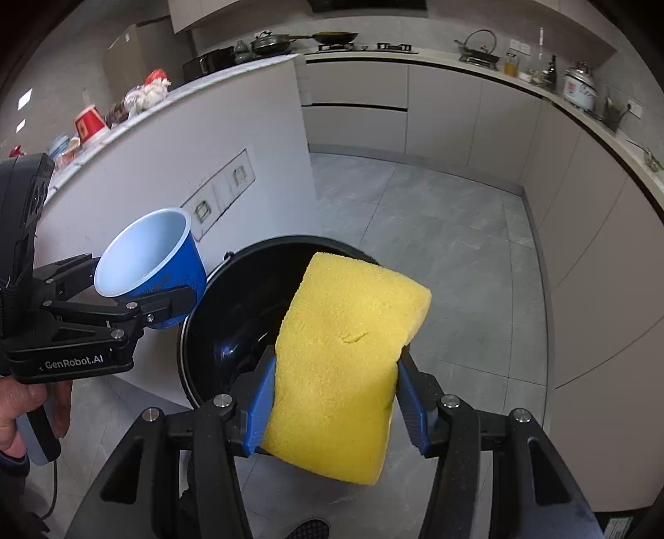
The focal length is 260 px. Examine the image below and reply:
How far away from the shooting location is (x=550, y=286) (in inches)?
34.31

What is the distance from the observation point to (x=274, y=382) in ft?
0.338

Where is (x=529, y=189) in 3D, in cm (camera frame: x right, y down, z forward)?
(124.4, -61.5, 117.7)

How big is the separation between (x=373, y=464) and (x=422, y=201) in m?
1.489

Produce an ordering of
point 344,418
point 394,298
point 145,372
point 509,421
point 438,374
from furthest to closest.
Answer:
point 438,374 > point 145,372 > point 394,298 > point 344,418 > point 509,421

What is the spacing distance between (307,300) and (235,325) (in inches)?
10.21

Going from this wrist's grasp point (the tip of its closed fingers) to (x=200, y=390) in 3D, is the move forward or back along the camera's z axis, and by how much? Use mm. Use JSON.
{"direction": "forward", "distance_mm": 91}

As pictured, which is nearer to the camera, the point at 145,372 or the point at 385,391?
the point at 385,391

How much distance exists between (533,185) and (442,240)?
2.566ft

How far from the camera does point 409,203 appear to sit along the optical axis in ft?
4.493

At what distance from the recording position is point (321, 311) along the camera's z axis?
0.386 feet

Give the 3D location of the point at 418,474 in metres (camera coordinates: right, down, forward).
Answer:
(0.279, 0.613, 0.630)

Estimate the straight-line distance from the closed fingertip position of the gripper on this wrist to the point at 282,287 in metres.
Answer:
0.250

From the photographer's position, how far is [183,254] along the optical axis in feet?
0.439

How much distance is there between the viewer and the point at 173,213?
6.14 inches

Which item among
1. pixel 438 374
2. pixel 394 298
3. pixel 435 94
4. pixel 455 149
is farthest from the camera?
pixel 455 149

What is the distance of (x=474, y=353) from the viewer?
0.849 m

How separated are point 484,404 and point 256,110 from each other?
1088mm

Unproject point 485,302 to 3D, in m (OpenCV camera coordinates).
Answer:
(0.662, 0.068, 0.965)

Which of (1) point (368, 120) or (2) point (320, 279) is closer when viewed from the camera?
(2) point (320, 279)

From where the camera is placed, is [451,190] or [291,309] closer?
[291,309]

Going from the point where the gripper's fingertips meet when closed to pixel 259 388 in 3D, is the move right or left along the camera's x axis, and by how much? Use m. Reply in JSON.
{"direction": "left", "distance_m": 0.027}

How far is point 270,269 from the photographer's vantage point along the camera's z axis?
1.085 feet

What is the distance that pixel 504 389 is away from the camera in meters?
0.745

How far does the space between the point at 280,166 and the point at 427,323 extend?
76.6 cm

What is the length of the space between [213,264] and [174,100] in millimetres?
303

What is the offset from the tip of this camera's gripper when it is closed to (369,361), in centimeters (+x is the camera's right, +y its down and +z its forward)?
(1.4, -0.5, -2.6)
